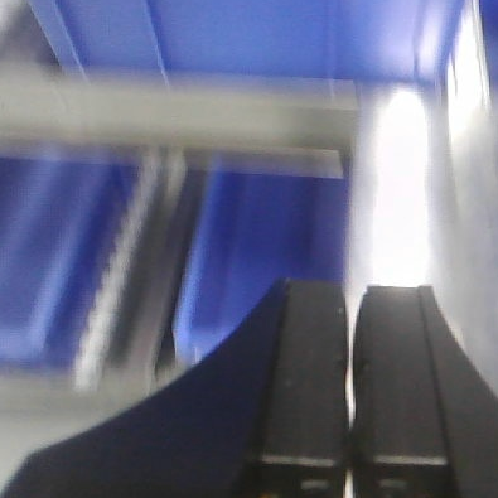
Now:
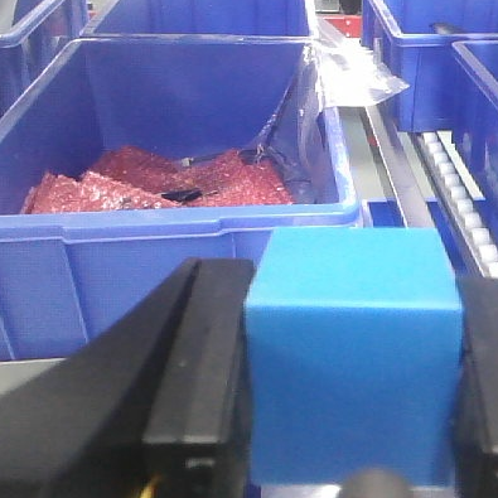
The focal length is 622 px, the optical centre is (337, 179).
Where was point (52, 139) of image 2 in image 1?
out of view
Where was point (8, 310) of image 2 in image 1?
[78, 36]
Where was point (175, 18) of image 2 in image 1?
out of view
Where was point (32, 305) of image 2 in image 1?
[104, 33]
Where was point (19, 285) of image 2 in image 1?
[88, 8]
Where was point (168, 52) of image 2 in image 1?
out of view
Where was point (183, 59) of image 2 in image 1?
out of view
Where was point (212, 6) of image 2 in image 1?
out of view
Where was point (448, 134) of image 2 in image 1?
out of view
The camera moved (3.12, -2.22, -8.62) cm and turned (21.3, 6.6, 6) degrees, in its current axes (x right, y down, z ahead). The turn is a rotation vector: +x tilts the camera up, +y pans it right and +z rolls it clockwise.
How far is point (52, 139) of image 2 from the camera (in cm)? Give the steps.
In image 1: out of view, so can't triangulate
Depth by eye ≈ 72.9 cm
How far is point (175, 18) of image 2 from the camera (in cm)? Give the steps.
In image 1: out of view, so can't triangulate
Depth by eye ≈ 128.2 cm
